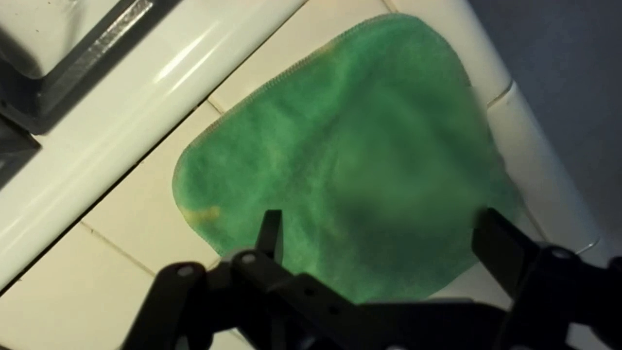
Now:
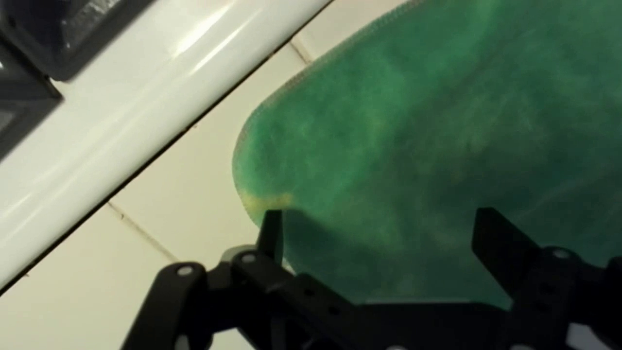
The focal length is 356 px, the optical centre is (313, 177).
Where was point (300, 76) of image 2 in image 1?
[216, 123]
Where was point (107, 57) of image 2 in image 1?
[73, 116]
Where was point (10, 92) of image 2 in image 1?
[2, 146]
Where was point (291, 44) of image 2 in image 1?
[208, 101]
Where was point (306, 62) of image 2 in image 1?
[220, 113]
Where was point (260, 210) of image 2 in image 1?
[196, 220]
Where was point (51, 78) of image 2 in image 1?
[31, 134]
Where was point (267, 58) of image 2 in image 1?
[193, 110]
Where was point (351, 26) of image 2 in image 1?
[250, 86]
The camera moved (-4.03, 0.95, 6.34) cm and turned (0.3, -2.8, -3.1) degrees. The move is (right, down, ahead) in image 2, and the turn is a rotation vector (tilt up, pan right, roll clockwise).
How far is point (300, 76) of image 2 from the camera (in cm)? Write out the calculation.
Same point in image 1: (216, 123)
Lens distortion: small
With the camera's turn undone = (216, 123) rotated by (-0.3, 2.8, 3.1) degrees = (237, 121)
Parallax in x = 237 − 300 = -63 px
Pixels from centre = 237 − 313 = -76 px
Depth = (focal length × move right − pixels from centre × move ahead) / parallax = (356 × (-4.03) − (-76) × 6.34) / (-63) = (-1434.68 − (-481.84)) / (-63) = -952.84 / (-63) = 15.1 cm
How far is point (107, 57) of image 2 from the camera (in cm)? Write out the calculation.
Same point in image 1: (73, 116)
Lens distortion: small
With the camera's turn undone = (73, 116) rotated by (-0.3, 2.8, 3.1) degrees = (101, 108)
Parallax in y = 108 − 57 = 51 px
Pixels from centre = 108 − 177 = -69 px
Depth = (focal length × move down − pixels from centre × move ahead) / parallax = (356 × 0.95 − (-69) × 6.34) / 51 = (338.2 − (-437.46)) / 51 = 775.66 / 51 = 15.2 cm
